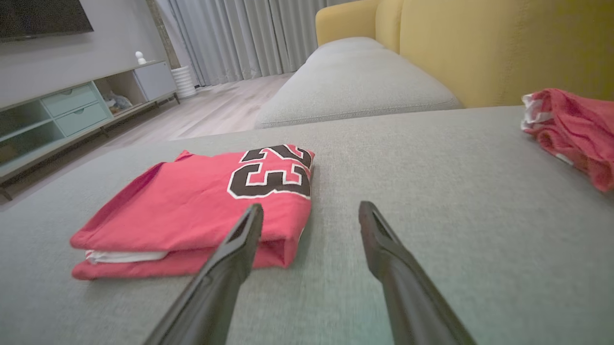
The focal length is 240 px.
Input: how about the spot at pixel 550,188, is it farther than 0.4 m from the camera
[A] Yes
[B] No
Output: B
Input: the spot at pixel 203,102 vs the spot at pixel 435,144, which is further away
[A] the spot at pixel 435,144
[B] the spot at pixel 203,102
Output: B
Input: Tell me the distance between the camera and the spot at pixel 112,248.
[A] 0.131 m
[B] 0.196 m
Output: B
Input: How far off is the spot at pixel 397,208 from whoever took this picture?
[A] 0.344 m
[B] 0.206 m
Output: B
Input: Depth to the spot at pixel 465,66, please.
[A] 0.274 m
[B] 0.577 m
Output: B
